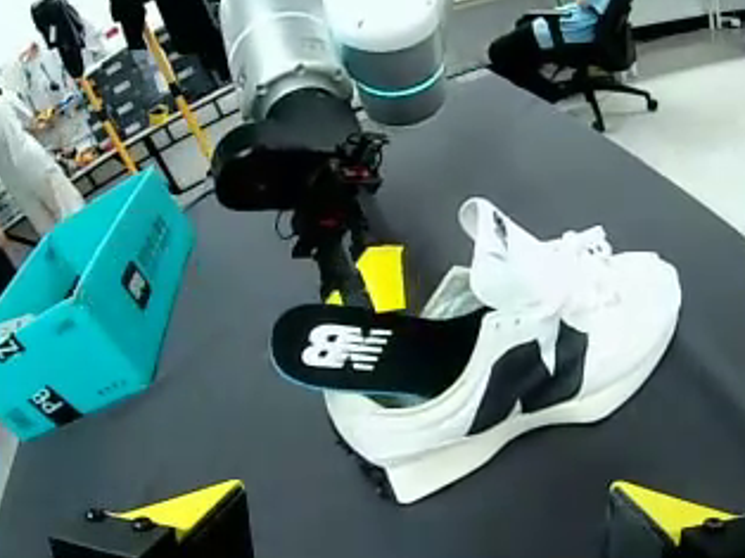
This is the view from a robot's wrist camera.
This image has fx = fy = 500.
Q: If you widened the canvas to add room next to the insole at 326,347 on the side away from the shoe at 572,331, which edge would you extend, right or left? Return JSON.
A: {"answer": "left"}
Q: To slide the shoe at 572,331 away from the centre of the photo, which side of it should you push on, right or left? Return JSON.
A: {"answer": "left"}
